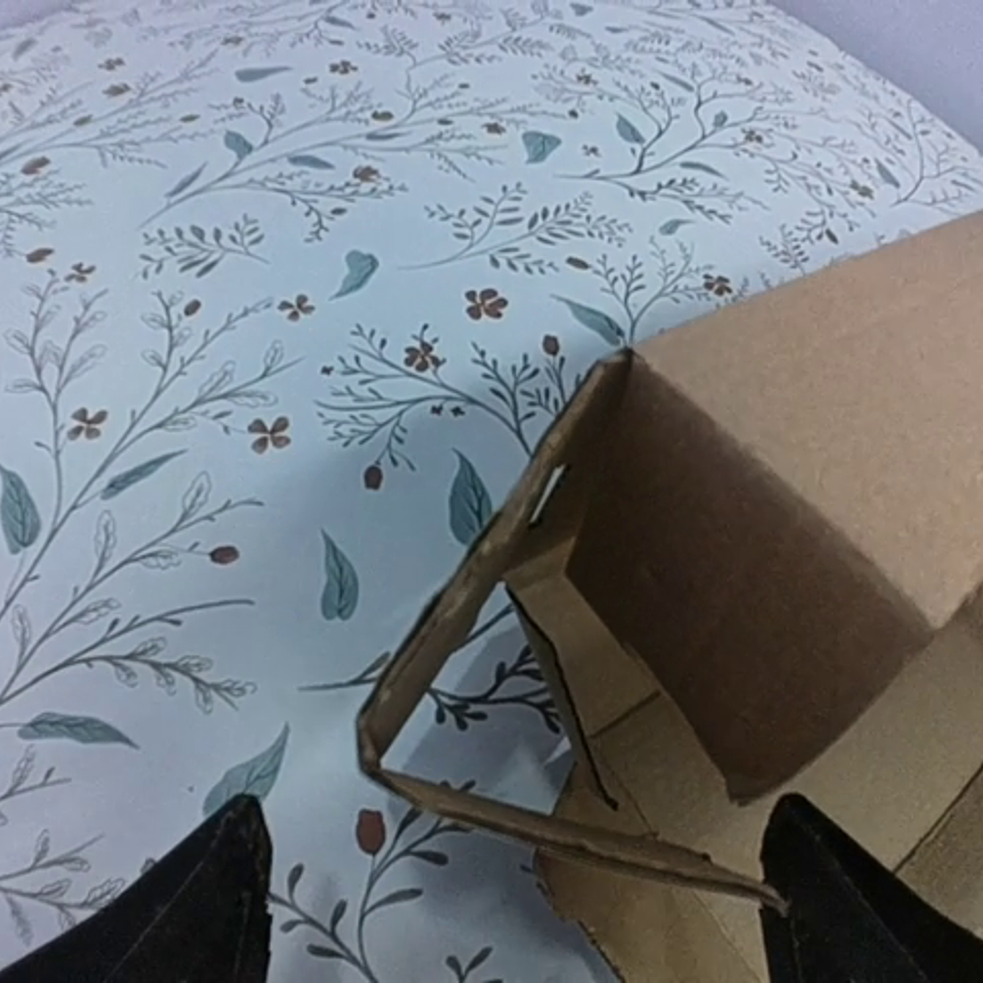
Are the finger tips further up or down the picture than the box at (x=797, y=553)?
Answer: down
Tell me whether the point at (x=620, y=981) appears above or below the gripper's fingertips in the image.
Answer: below
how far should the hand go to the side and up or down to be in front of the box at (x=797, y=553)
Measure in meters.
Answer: right by 0.030 meters and up by 0.050 meters
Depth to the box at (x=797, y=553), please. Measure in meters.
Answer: 0.070 meters
